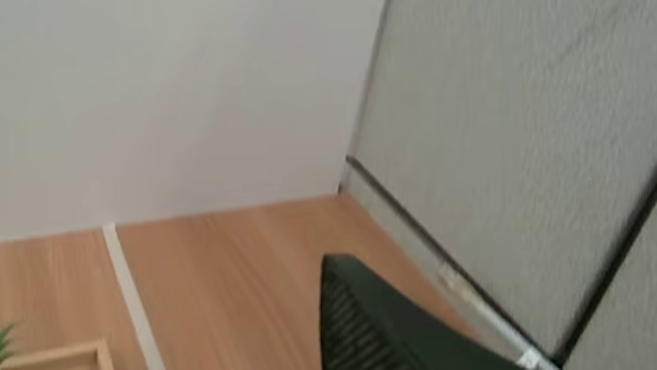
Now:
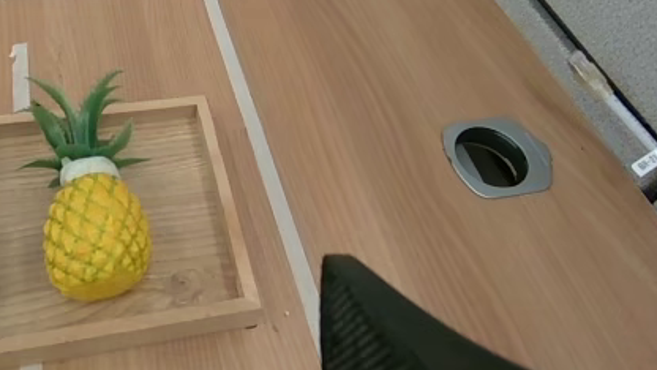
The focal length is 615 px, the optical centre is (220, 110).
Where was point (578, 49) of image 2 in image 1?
[447, 262]
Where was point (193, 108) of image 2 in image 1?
[93, 353]
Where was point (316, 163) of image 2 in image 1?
out of view
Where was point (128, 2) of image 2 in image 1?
[32, 250]
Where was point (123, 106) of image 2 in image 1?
[22, 359]
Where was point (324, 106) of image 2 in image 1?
[225, 339]
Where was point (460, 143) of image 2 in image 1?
hidden
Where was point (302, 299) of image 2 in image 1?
out of view
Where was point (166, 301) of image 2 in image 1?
out of view
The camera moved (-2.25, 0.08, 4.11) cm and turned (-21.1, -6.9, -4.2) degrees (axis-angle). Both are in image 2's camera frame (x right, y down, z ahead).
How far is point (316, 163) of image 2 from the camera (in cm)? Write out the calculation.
Same point in image 1: out of view, so can't triangulate
Estimated depth ≈ 43.8 cm
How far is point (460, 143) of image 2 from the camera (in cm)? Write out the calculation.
Same point in image 1: hidden, so can't triangulate
Estimated depth ≈ 45.8 cm
